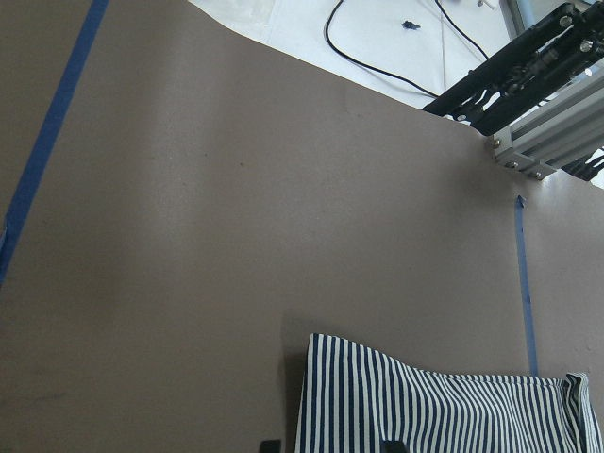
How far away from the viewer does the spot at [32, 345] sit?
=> 22.9 centimetres
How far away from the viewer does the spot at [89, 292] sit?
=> 24.9 centimetres
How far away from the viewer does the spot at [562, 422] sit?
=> 35.6 centimetres
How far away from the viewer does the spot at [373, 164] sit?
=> 37.1 centimetres
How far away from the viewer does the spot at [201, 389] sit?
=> 25.7 centimetres
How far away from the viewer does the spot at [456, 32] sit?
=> 67.1 centimetres
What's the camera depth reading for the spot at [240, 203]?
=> 30.7 centimetres
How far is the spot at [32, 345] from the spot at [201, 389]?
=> 9.3 centimetres
